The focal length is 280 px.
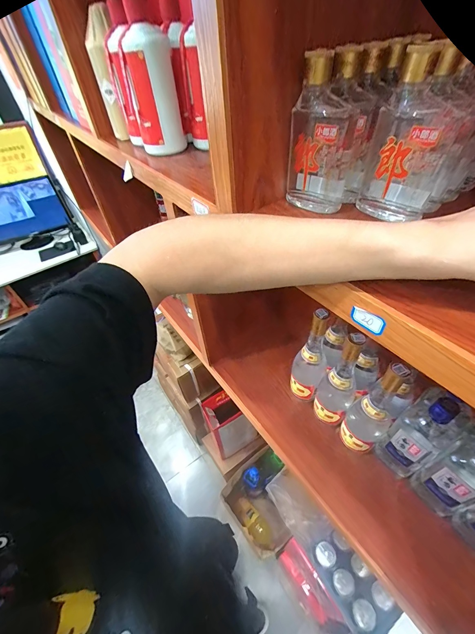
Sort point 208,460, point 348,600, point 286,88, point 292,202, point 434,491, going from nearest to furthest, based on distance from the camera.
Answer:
point 286,88, point 292,202, point 434,491, point 348,600, point 208,460

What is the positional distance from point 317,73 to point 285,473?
1049 mm

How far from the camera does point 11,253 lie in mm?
1712

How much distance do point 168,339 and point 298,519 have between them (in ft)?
2.567

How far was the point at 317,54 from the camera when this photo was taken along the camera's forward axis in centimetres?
23.1

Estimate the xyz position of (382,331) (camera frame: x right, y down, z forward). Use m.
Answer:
(0.112, 0.011, 0.212)

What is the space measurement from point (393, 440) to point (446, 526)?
0.184 metres

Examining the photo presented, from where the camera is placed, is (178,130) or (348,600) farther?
(348,600)

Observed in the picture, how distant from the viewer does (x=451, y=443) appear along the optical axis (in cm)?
42.6

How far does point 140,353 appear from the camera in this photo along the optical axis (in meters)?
0.275

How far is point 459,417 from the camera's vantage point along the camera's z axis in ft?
1.376

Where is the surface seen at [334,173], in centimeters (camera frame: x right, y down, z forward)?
(10.7, -15.9, 30.5)

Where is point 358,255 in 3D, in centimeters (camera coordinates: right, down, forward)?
(8.2, -4.2, 18.9)

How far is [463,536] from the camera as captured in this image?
18.99 inches

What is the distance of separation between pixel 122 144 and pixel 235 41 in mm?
458

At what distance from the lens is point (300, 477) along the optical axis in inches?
23.79

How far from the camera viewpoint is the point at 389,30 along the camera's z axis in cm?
28.2

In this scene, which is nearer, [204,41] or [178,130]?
[204,41]

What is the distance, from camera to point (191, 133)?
19.58 inches

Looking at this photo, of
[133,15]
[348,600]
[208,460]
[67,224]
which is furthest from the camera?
[67,224]

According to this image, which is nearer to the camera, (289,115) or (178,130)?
(289,115)

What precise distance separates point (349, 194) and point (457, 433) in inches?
15.46

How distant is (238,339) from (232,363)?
6.9 centimetres
